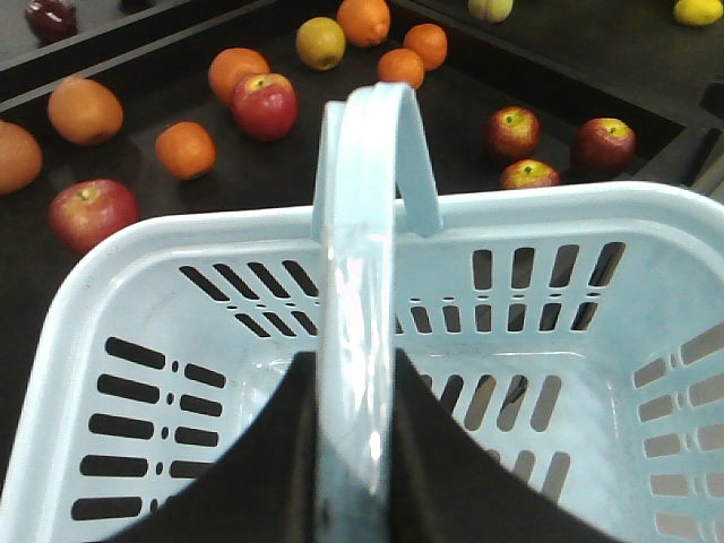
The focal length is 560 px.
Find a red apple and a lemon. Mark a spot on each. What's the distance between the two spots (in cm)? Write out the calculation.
Red apple: pixel (92, 209), depth ≈ 62.5 cm
Lemon: pixel (320, 36), depth ≈ 89.7 cm
Difference in the image plane ≈ 38.0 cm
Depth difference = 89.7 - 62.5 = 27.2 cm
Total distance = √(difference in the image plane² + depth difference²) = √(38.0² + 27.2²) = 46.7 cm
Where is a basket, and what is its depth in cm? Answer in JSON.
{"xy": [559, 316], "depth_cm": 28.6}
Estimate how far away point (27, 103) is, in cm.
78.9
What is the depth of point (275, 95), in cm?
77.2
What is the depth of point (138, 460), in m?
0.261
